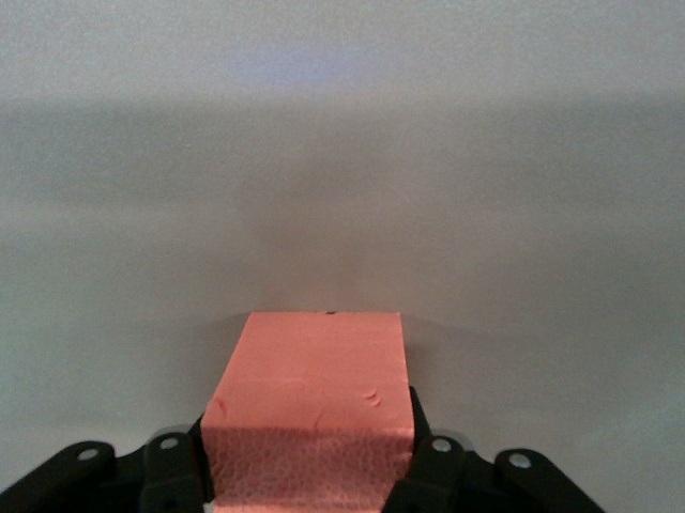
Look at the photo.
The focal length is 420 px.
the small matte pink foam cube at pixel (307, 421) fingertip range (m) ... 0.05
